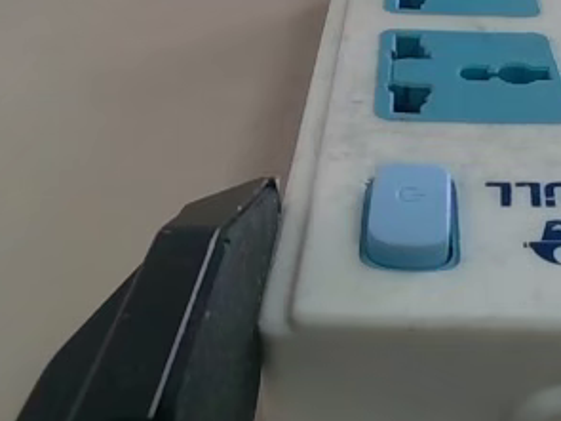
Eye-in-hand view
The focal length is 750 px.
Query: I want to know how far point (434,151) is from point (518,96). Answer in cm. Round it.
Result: 2 centimeters.
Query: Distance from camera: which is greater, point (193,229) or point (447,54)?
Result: Point (447,54).
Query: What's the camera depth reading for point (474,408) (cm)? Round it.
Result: 9 centimeters.
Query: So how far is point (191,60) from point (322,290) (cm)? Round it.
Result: 11 centimeters.
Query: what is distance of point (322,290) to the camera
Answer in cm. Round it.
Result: 9 centimeters.
